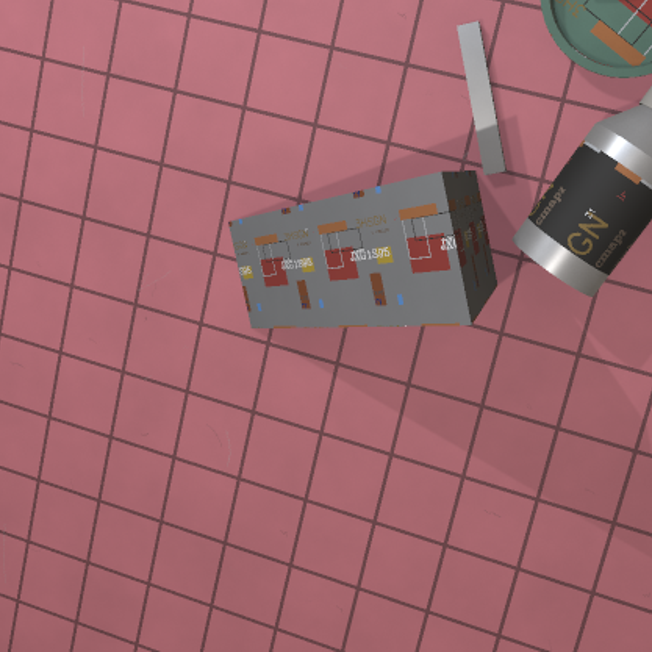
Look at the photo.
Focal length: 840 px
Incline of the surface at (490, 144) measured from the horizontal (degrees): 1
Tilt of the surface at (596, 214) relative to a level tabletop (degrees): 2
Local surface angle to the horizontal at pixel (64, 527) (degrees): 0
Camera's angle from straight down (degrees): 20
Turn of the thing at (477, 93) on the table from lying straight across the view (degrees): 78
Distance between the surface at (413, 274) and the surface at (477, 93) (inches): 6
